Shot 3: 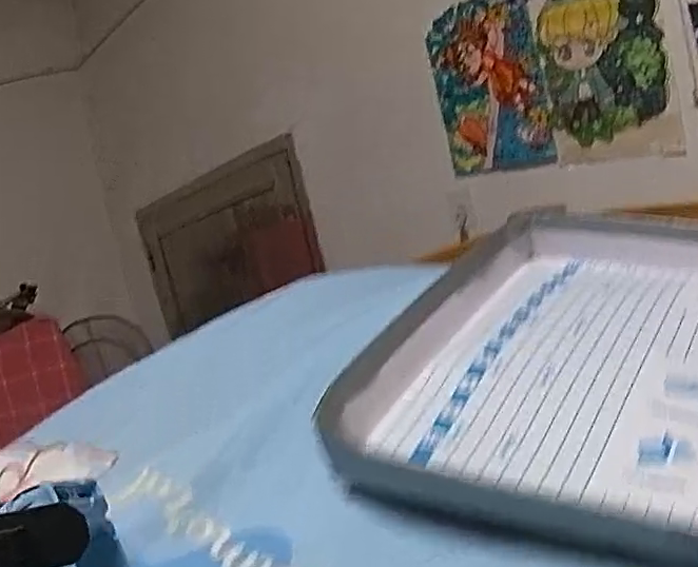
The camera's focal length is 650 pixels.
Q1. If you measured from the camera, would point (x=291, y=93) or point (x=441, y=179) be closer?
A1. point (x=441, y=179)

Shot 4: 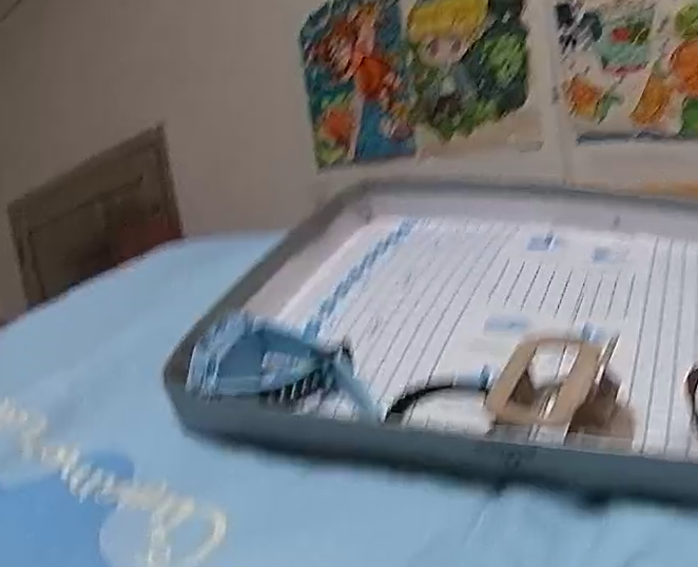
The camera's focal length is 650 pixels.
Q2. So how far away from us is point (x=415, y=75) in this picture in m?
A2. approximately 1.26 m

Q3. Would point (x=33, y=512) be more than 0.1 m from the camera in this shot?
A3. yes

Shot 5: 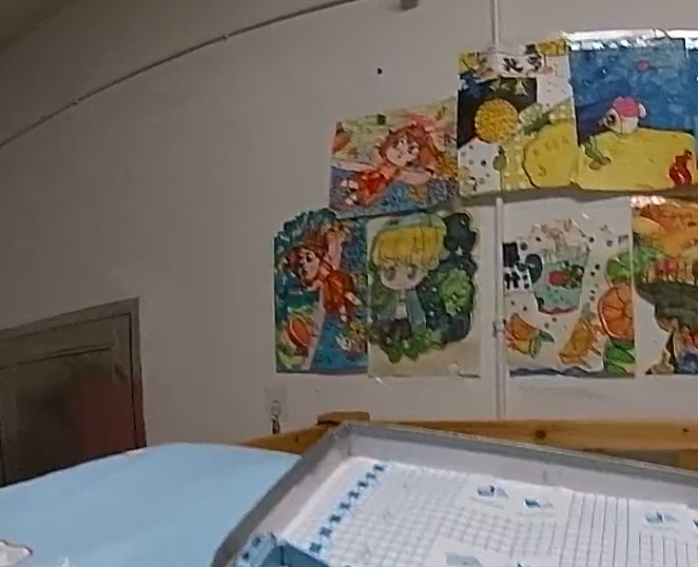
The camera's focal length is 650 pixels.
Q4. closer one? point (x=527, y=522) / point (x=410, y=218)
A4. point (x=527, y=522)

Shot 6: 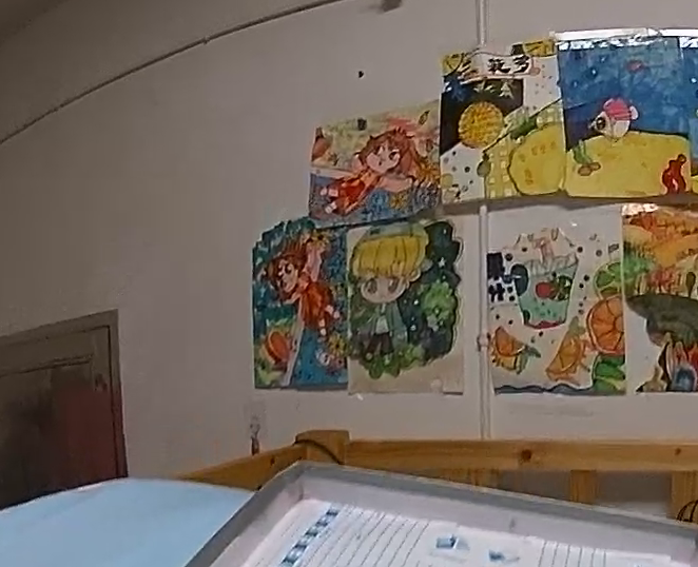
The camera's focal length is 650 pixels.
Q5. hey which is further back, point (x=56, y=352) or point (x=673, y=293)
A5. point (x=56, y=352)

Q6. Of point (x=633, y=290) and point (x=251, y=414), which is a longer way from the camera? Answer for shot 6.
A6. point (x=251, y=414)

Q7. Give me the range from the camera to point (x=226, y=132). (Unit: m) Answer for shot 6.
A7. approximately 1.61 m

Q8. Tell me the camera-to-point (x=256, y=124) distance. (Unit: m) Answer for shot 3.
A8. approximately 1.78 m

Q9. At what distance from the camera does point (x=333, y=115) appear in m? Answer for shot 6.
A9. approximately 1.47 m

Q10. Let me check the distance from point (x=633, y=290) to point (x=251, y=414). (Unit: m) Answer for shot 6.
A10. approximately 0.88 m

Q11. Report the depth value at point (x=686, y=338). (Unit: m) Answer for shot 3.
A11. approximately 0.32 m

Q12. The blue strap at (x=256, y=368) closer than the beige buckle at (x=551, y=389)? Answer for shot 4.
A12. no

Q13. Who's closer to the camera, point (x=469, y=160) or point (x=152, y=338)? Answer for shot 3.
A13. point (x=469, y=160)

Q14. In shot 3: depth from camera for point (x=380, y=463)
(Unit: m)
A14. approximately 0.27 m

